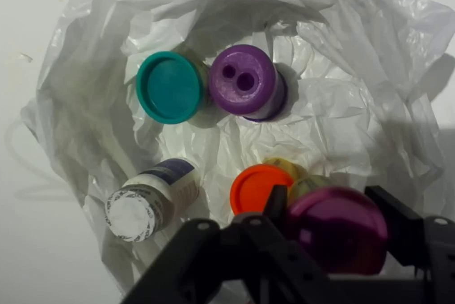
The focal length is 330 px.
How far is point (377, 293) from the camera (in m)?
0.090
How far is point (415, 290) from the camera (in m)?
0.090
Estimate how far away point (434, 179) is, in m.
0.197
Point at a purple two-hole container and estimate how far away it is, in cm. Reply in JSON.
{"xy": [248, 86], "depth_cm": 21.2}
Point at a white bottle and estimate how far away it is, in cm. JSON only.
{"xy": [161, 191], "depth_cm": 24.1}
